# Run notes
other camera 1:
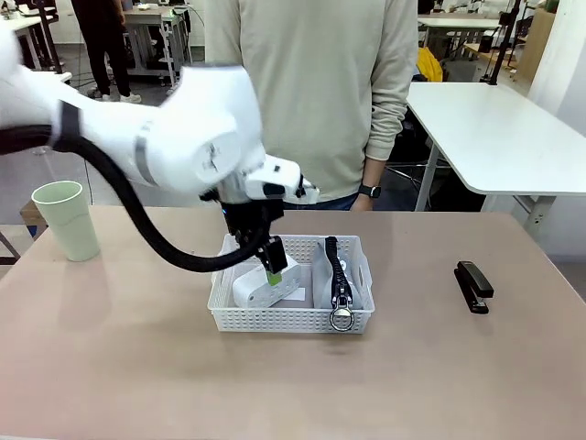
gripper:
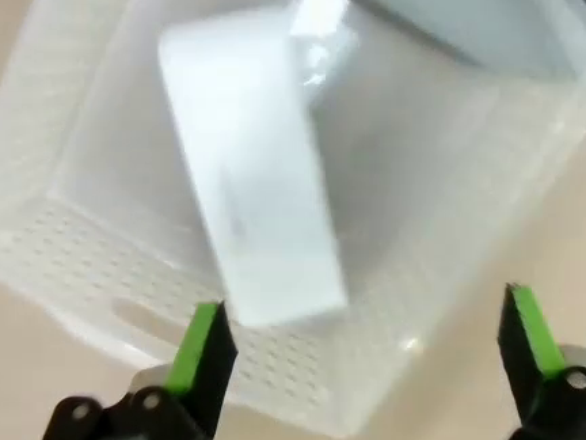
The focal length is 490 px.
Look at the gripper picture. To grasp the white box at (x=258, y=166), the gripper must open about 0.05m.
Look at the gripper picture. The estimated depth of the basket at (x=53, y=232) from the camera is 0.23m.
